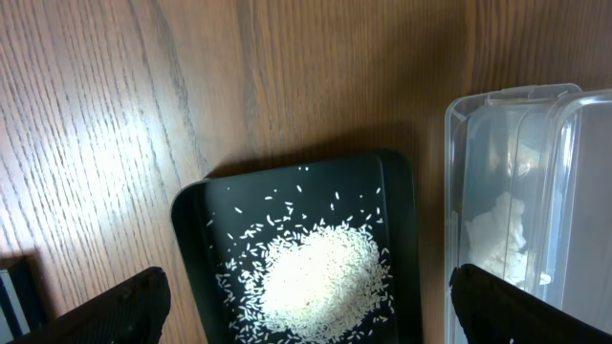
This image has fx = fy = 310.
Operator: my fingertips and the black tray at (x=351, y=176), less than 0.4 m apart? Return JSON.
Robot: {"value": true}
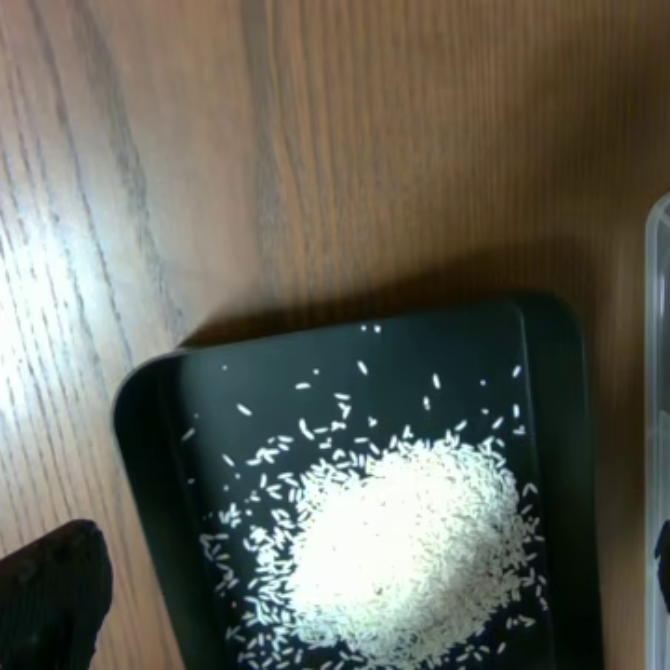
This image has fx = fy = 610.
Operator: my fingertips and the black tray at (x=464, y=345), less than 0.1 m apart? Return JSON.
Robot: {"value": false}
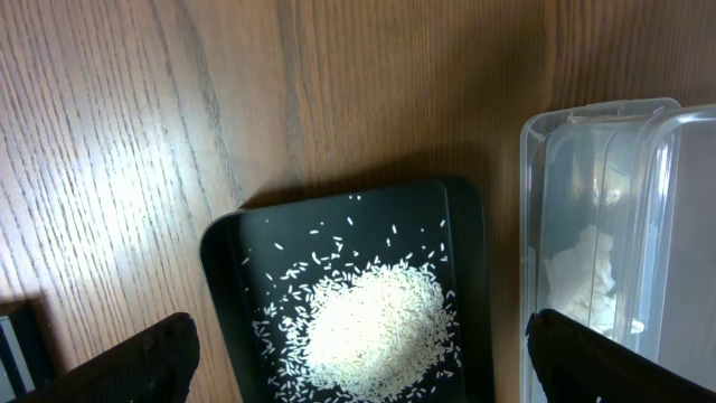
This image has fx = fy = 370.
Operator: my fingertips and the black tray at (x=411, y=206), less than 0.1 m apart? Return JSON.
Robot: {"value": false}
